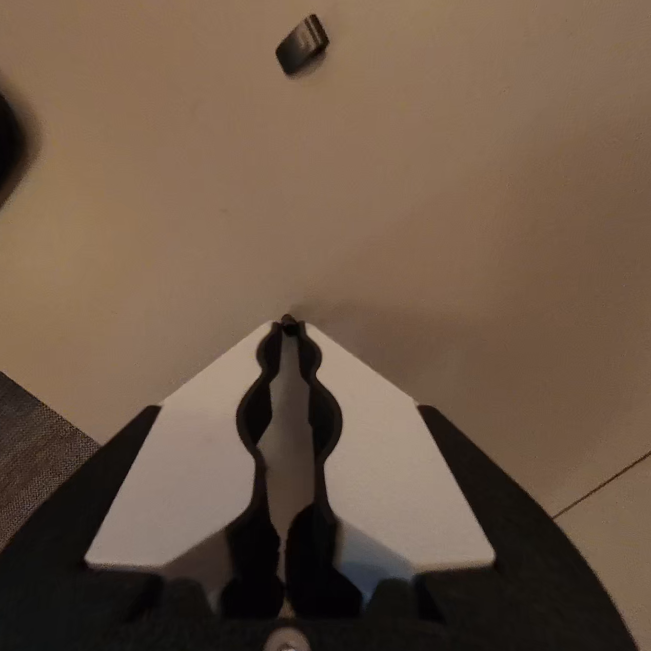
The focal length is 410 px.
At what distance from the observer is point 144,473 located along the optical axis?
2.88 inches

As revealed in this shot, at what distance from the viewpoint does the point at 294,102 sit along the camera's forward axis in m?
0.141

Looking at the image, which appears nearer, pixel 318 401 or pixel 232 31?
pixel 318 401

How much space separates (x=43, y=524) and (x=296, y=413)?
0.111 metres

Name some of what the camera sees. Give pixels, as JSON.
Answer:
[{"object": "tiny black pin", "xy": [289, 319]}]

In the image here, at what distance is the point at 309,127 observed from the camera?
0.143 m

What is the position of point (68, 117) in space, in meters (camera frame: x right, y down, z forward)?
(-0.083, -0.065, 0.134)

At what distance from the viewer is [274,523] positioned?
0.593 ft

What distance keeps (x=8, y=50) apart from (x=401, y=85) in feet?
0.396

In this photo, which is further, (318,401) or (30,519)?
(318,401)

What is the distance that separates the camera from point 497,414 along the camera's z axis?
17.7 centimetres

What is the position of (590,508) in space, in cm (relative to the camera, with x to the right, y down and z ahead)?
(12.2, 8.7, 19.4)

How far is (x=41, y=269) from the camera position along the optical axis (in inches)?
5.66

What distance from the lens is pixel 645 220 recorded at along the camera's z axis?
0.162 metres

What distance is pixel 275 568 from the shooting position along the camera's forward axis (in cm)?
18.7

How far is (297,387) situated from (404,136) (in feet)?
0.315

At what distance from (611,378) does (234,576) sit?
0.567 feet
